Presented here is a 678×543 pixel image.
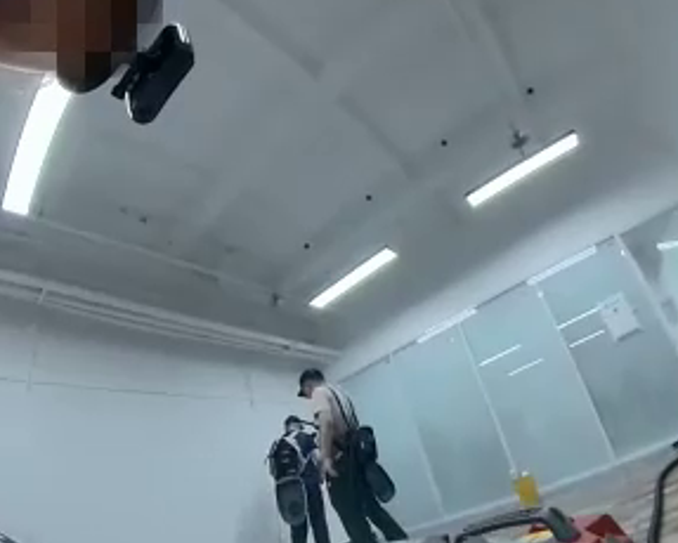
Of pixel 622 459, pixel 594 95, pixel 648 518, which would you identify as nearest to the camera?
pixel 648 518

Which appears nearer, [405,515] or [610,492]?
[610,492]

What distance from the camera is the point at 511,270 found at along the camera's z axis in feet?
14.422

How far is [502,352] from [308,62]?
150.83 inches

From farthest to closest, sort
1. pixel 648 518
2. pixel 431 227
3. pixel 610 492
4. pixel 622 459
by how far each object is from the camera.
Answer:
1. pixel 431 227
2. pixel 622 459
3. pixel 610 492
4. pixel 648 518

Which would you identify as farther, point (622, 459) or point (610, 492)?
point (622, 459)

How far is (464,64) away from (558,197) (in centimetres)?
211.1

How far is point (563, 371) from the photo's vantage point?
11.450 feet

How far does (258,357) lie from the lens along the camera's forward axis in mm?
5399

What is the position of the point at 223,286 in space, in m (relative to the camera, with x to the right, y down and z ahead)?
(-1.737, 0.189, 5.584)

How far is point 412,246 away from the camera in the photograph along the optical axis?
5548 millimetres

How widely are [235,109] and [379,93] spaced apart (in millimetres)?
1393

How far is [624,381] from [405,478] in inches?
128.86

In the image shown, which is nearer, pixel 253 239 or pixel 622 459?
pixel 622 459

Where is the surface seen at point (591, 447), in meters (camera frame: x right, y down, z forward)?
(2.771, 1.871, 2.946)

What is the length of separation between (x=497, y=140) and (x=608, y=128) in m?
1.530

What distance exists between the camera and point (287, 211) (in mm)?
4782

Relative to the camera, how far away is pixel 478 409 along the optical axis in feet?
13.274

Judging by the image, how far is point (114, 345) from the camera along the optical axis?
13.389ft

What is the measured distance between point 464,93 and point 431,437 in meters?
4.282

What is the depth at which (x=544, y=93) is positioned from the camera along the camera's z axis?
12.115 feet

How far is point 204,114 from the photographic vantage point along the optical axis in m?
3.590

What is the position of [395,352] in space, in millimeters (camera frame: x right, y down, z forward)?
(815, 1191, 5193)
